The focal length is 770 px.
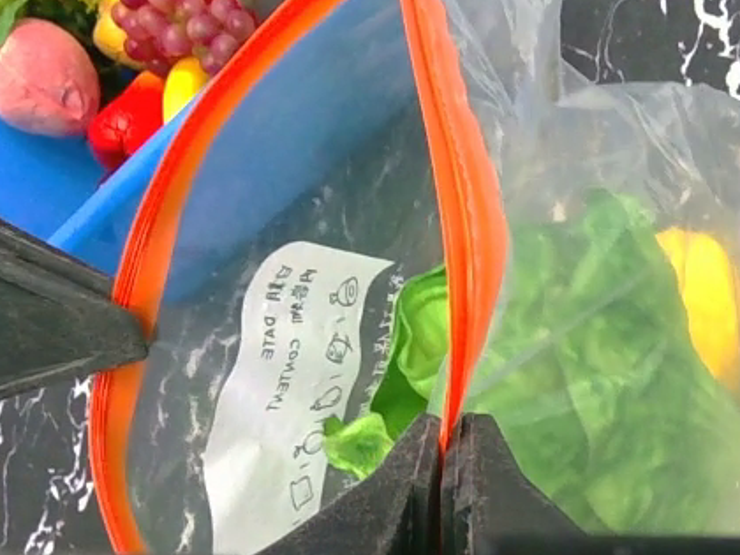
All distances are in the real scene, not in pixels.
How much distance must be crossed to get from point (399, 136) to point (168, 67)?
0.183m

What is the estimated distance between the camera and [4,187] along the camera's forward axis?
53.3 centimetres

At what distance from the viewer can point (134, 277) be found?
202 mm

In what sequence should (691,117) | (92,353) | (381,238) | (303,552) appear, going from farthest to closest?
(381,238) > (691,117) > (92,353) > (303,552)

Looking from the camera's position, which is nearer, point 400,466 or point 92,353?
point 400,466

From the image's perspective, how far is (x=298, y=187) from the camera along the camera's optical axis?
49.7 centimetres

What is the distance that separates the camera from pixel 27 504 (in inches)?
23.48

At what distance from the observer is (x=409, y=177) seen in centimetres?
46.6

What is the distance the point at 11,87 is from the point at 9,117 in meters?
0.022

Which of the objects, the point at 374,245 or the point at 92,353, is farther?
the point at 374,245

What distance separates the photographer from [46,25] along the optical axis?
0.543m

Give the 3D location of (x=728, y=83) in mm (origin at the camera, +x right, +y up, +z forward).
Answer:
(179, 98, 368)

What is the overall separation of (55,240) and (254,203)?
11.2cm

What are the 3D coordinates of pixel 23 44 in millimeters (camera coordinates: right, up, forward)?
(-214, 145, 531)

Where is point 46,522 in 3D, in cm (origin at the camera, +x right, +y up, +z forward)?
(-23.1, -17.9, 58.0)

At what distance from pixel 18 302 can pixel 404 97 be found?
12.44 inches

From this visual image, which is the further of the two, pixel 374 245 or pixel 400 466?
pixel 374 245

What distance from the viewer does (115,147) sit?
1.813 feet

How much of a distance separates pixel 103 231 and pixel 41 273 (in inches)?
9.67

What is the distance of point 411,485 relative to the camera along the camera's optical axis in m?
0.102

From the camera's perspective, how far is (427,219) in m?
0.447

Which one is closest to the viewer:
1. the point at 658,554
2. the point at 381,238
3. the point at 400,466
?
the point at 658,554

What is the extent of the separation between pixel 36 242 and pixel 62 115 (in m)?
0.384
